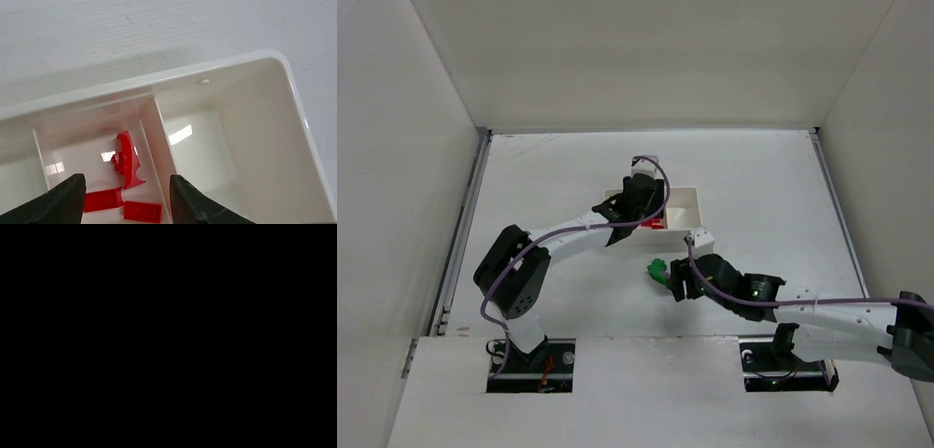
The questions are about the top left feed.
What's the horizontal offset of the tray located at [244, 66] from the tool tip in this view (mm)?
Right by 77 mm
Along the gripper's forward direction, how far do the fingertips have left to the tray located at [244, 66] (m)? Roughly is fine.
0.08 m
